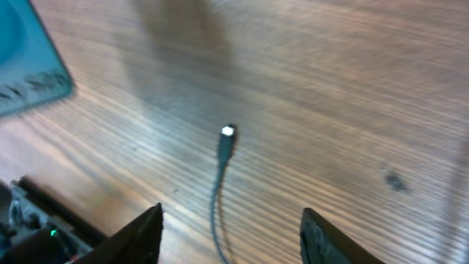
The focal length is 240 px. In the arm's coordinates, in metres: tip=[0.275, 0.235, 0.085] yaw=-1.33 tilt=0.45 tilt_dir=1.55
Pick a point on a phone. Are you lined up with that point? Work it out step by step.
Phone: pixel (37, 83)
Where the gripper would land: (287, 141)
Gap right in the image ≈ -0.127 m
Gap up in the image ≈ 0.046 m
Image right, in the arm's axes = (cos(yaw), sin(yaw)) = (cos(-1.33), sin(-1.33)) = (0.238, -0.971)
Image up, in the arm's axes = (-sin(yaw), cos(yaw)) = (0.971, 0.238)
Move = gap right × image right + gap up × image up = -0.127 × (0.238, -0.971) + 0.046 × (0.971, 0.238) = (0.014, 0.134) m
Target = tip + move = (0.275, 0.235) + (0.014, 0.134) = (0.289, 0.369) m
Distance to move = √(0.014² + 0.134²) = 0.135 m
Lined up (within 0.02 m)? 0.135 ≥ 0.02, so no
